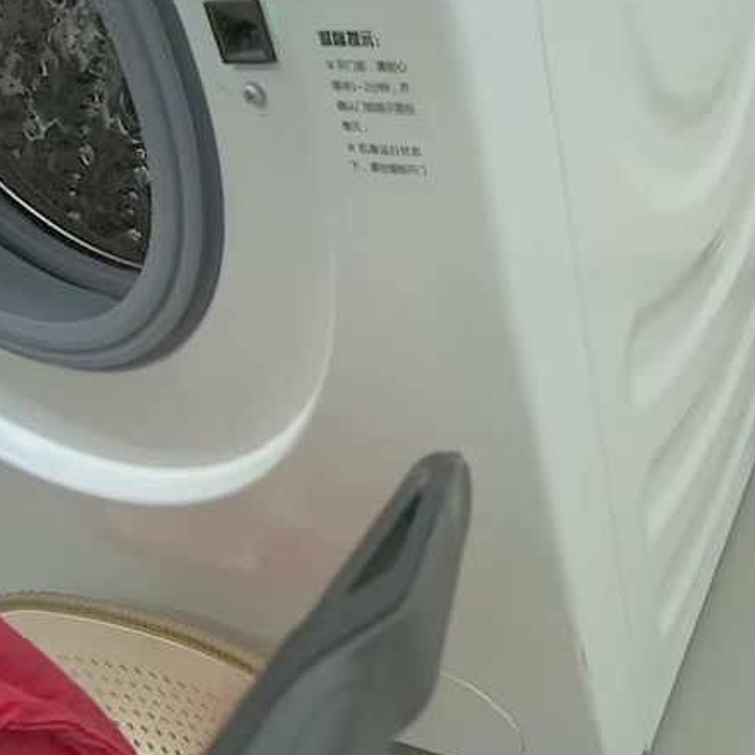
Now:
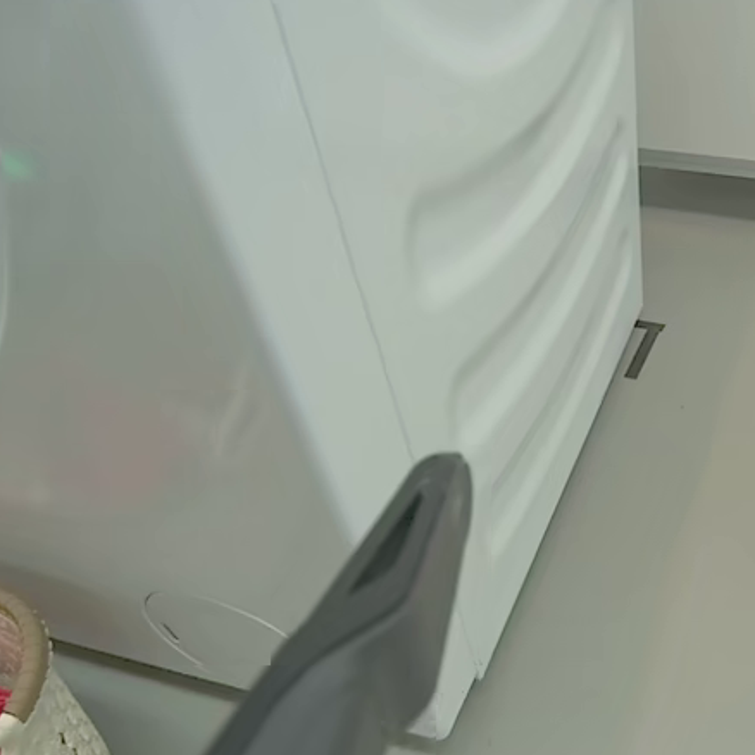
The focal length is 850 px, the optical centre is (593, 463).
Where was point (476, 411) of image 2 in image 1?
[659, 501]
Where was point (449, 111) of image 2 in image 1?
[658, 242]
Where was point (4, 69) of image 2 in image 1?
[364, 229]
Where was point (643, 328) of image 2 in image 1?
out of view
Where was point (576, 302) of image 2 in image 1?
[731, 399]
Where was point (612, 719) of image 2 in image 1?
out of view
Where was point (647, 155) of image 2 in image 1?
out of view
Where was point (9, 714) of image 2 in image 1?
out of view
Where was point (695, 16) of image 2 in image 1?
out of view
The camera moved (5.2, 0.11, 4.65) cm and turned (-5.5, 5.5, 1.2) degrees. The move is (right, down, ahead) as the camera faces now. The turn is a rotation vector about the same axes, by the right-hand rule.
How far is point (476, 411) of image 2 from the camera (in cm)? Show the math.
Match in image 1: (659, 501)
Lens distortion: small
Corrected for the turn = (659, 501) rotated by (5.5, -5.5, -1.2) degrees = (577, 419)
Parallax in x = 577 - 476 = 101 px
Pixels from centre = 577 - 593 = -16 px
Depth = (focal length · move right - pixels from centre · move ahead) / parallax = (850 · 5.2 - (-16) · 4.65) / 101 = (4420 - (-74.4)) / 101 = 4494.4 / 101 = 44.5 cm
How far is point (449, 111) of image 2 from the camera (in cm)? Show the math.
Match in image 1: (658, 242)
Lens distortion: small
Corrected for the turn = (658, 242) rotated by (5.5, -5.5, -1.2) degrees = (571, 153)
Parallax in x = 571 - 449 = 122 px
Pixels from centre = 571 - 593 = -22 px
Depth = (focal length · move right - pixels from centre · move ahead) / parallax = (850 · 5.2 - (-22) · 4.65) / 122 = (4420 - (-102.3)) / 122 = 4522.3 / 122 = 37.1 cm
